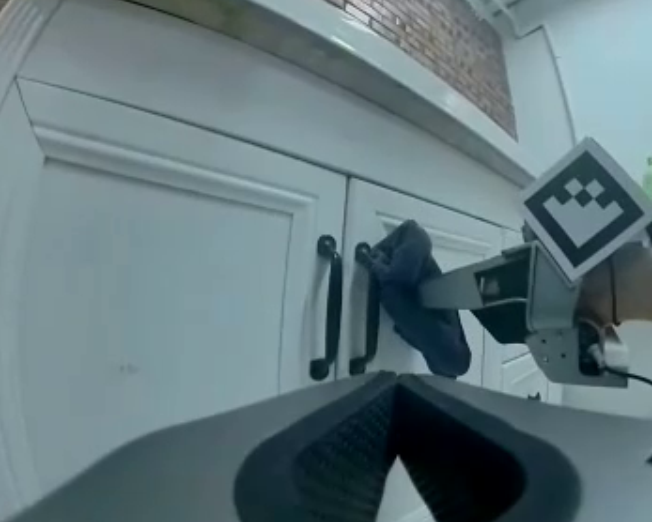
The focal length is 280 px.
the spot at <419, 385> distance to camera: 9.5 cm.
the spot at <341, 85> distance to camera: 26.7 cm.
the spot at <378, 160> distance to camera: 29.1 cm.
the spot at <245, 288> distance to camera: 22.8 cm.
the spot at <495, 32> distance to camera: 151.7 cm.
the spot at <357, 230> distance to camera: 27.6 cm.
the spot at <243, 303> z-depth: 22.7 cm.
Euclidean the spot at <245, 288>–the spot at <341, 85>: 22.2 cm.
